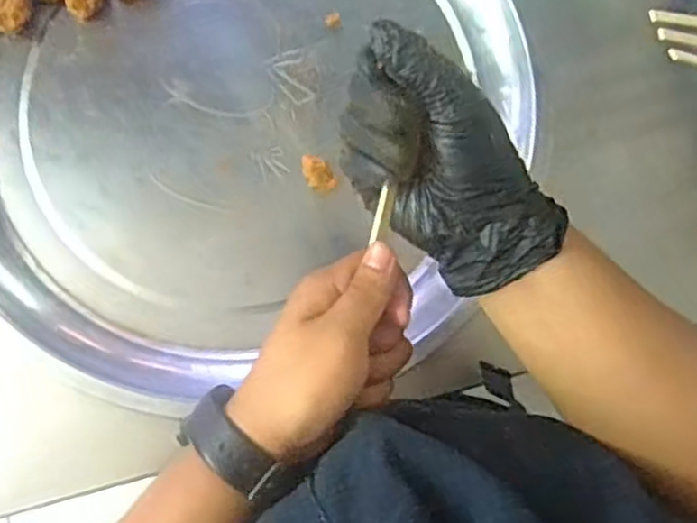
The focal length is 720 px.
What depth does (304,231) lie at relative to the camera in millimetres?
560

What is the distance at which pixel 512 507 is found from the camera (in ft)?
0.955

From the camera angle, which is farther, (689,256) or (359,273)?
(689,256)

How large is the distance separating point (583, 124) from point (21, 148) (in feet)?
1.542

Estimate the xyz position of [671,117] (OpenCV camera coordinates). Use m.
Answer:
(0.271, -0.122, 0.638)

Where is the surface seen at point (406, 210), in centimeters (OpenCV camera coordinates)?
(2.9, -2.6, 37.3)

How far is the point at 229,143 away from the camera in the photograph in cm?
56.7

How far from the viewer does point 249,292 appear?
0.548 m

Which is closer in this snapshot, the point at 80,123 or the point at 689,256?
the point at 80,123

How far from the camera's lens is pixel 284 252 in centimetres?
55.6

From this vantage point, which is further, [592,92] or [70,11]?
[592,92]

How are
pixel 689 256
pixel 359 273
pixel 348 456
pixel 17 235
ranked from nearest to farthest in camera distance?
pixel 348 456 → pixel 359 273 → pixel 17 235 → pixel 689 256

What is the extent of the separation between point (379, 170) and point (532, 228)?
0.259ft

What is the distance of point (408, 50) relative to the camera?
0.331m

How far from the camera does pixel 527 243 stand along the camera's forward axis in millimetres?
361

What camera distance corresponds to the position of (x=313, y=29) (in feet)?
1.963

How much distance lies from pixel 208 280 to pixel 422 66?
0.905 ft

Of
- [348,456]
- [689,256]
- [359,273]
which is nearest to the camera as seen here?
[348,456]

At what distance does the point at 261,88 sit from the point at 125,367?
244 mm

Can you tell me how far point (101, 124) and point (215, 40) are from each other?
11.9cm

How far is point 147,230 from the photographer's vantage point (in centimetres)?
54.7

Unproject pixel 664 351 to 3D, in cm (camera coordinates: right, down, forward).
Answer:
(15.3, 4.3, 37.1)

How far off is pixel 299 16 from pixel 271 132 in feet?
0.355
